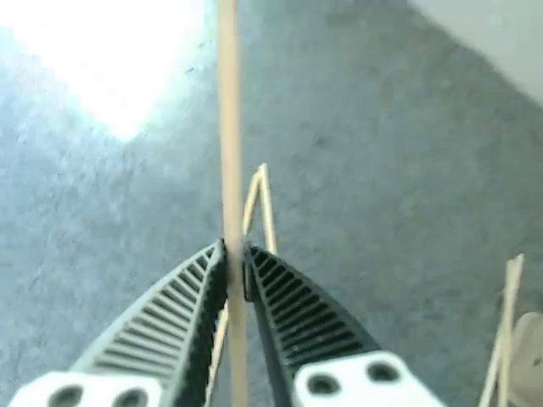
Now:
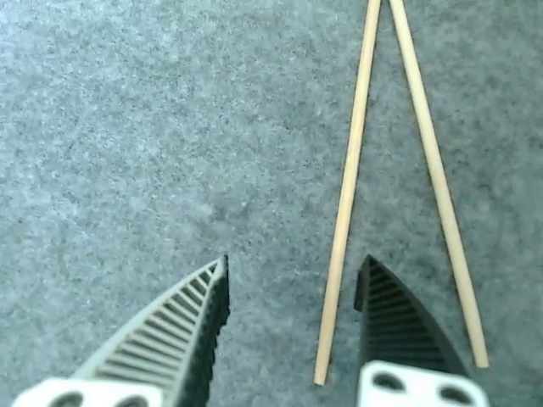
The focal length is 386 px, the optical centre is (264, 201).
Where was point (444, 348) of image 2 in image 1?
on the gripper
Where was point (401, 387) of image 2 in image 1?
on the gripper
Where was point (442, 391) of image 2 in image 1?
on the gripper
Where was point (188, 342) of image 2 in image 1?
on the gripper
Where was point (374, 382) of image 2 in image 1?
on the gripper
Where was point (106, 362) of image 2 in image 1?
on the gripper
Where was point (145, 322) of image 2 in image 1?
on the gripper
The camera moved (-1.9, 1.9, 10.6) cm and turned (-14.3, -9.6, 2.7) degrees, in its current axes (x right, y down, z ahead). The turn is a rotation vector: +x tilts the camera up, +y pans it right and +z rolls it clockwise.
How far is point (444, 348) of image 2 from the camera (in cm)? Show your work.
In image 1: it moves with the camera, so can't triangulate
Depth: about 8.8 cm
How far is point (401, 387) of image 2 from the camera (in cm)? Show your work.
In image 1: it moves with the camera, so can't triangulate
Depth: about 7.5 cm
